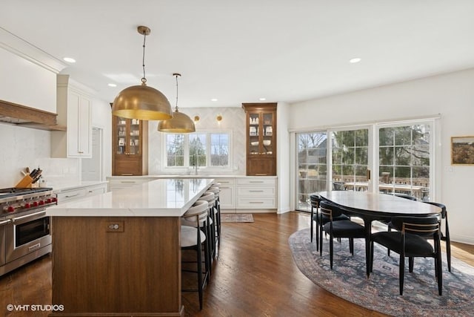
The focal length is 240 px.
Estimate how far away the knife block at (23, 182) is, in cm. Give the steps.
Opposite edges: (14, 186), (31, 186)
Actual size ≈ 23.4 cm
Apparent size = 31 − 14 = 17 px
Depth = focal length × actual size ÷ apparent size = 240 × 23.4 ÷ 17 = 330.4 cm
